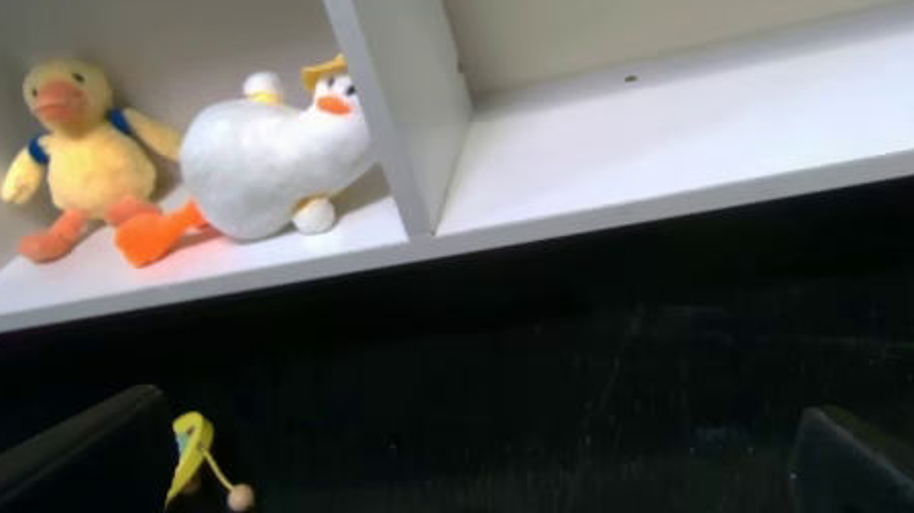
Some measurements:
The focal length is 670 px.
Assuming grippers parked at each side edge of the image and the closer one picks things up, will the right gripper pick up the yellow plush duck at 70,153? No
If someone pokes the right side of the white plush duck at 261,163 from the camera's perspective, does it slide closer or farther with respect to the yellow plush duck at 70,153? Closer
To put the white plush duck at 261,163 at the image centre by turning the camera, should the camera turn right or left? Left
